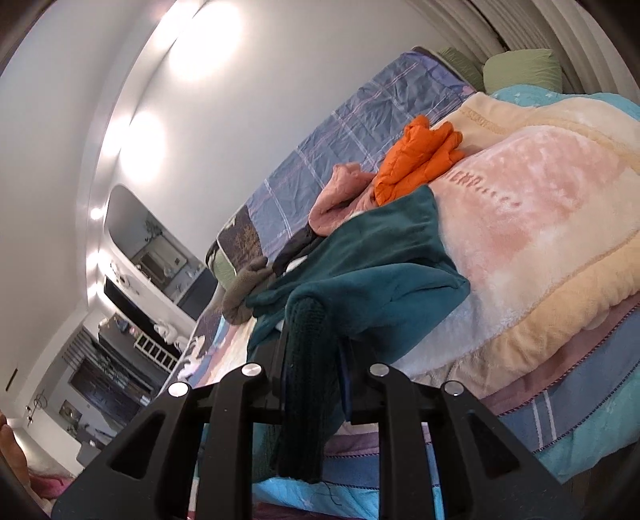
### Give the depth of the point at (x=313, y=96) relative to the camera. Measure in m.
1.276 m

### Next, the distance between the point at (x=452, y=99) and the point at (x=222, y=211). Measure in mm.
1744 mm

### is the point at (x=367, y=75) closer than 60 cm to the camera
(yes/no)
No

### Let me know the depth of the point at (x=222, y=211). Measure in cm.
182.9 cm

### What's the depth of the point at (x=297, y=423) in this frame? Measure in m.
0.072 m

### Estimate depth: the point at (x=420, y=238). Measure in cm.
28.3 cm

